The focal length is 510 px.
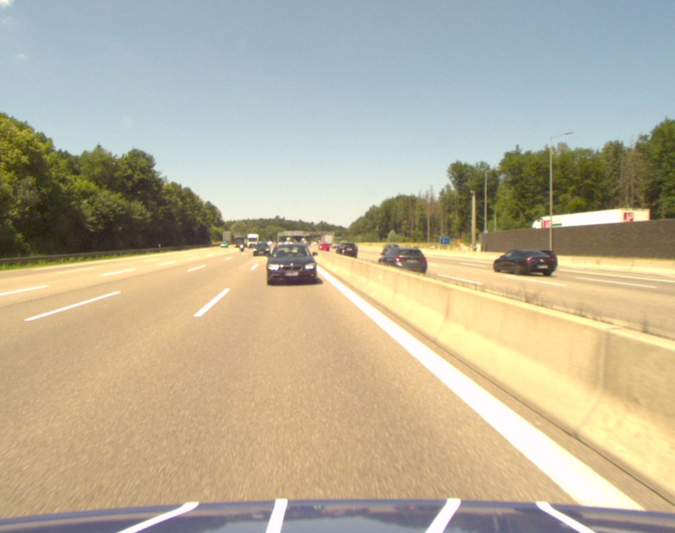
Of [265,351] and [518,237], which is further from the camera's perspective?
[518,237]

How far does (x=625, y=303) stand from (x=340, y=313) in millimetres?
10119

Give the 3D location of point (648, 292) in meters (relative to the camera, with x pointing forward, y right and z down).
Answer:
(20.76, 11.49, 0.93)

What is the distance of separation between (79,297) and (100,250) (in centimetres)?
4962

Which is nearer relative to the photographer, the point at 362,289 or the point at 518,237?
the point at 362,289

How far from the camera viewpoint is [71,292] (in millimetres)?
16900

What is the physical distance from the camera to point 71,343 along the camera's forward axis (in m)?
8.35

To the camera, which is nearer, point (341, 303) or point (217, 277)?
point (341, 303)

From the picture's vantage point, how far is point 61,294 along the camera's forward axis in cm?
1625

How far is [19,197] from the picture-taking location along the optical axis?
44.0 meters

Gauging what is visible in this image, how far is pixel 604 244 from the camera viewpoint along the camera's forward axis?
150ft

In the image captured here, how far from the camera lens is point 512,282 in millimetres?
24184

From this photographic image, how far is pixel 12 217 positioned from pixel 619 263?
50381 mm

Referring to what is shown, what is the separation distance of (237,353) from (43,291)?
13.4 meters

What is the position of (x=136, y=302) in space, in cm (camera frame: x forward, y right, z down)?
(1371, -571, 101)

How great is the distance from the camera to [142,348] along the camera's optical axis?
7954 millimetres

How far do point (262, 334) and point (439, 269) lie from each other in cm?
1528

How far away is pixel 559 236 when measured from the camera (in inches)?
2075

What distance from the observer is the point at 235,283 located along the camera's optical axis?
1936 centimetres

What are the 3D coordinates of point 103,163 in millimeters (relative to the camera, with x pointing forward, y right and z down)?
(72197, -35610, -15444)

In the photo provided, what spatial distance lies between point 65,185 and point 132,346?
171 ft

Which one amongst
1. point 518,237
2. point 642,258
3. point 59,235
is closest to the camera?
point 642,258

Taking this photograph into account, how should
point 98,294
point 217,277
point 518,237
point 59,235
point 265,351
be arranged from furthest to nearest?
1. point 518,237
2. point 59,235
3. point 217,277
4. point 98,294
5. point 265,351
